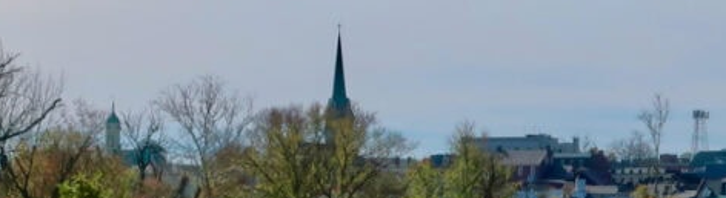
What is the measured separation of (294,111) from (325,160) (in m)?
3.24

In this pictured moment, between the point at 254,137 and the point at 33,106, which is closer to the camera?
the point at 33,106

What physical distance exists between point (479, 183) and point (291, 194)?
5.84 m

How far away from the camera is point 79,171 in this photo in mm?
34874

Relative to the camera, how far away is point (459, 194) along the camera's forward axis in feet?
164

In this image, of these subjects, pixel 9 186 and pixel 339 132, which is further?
pixel 339 132

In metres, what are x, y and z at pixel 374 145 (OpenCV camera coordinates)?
(0.38, 1.51, 53.88)

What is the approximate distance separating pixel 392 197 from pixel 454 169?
2.22 meters

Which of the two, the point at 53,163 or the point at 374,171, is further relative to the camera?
the point at 374,171

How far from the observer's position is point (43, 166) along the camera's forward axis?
118 ft

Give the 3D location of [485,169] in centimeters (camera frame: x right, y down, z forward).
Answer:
(378, 219, 5076)

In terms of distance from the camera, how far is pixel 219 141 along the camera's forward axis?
56228 millimetres

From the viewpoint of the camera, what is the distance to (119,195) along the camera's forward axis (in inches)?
1530

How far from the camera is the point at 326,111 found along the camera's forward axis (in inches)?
2137

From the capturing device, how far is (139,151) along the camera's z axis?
174 ft

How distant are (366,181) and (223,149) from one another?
5.37 meters

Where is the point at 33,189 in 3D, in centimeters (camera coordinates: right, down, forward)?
(-704, 194, 3540)

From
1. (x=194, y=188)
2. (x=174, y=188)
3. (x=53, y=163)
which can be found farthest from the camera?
(x=194, y=188)

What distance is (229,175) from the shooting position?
5088 cm

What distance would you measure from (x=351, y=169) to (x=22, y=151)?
20681 millimetres

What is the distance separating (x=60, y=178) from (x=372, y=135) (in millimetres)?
24638

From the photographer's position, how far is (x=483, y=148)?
54357 mm

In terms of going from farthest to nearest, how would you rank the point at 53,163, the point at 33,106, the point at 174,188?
the point at 174,188, the point at 53,163, the point at 33,106
